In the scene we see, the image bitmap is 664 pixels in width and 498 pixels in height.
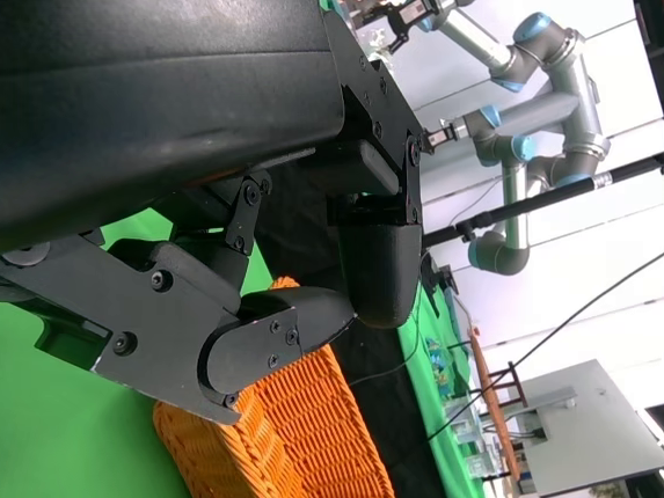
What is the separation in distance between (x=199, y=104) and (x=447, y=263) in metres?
2.028

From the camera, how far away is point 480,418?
1030 millimetres

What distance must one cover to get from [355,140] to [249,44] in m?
0.050

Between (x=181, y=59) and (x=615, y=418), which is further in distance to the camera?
(x=615, y=418)

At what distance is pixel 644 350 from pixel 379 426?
67.19 inches

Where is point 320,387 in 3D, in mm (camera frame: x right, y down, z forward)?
(-12, 142, 464)

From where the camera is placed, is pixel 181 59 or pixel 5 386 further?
pixel 5 386

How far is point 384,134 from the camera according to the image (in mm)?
121

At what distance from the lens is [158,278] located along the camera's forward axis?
0.089 meters

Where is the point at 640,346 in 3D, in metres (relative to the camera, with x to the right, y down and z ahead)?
(1.434, 0.455, 2.012)

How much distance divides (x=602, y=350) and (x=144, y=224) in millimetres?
2230

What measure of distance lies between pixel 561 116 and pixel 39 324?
1689mm

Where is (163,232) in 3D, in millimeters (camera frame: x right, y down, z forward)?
(-153, -15, 423)

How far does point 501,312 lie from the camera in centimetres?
204.2

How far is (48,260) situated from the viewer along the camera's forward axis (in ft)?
0.229

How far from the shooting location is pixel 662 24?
3542 mm

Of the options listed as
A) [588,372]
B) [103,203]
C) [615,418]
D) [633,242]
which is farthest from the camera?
[633,242]

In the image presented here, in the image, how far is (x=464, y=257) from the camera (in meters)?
2.004

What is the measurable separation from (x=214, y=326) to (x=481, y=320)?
6.953ft

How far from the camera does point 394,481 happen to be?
3.286ft

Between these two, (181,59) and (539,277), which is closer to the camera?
(181,59)

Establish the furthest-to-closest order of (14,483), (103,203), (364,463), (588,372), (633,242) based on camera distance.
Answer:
(633,242)
(588,372)
(364,463)
(14,483)
(103,203)

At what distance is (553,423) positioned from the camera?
4.698 ft
